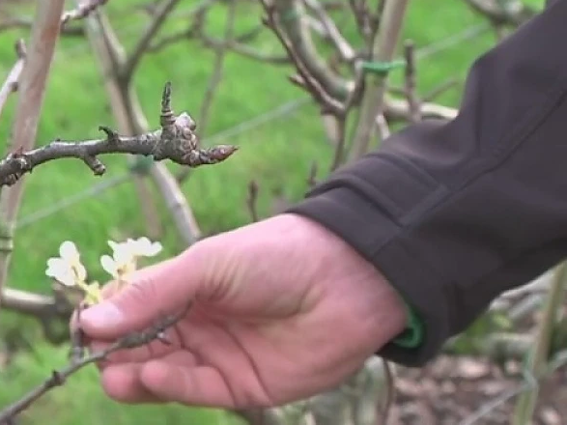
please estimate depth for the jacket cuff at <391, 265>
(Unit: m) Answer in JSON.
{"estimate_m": 0.966}

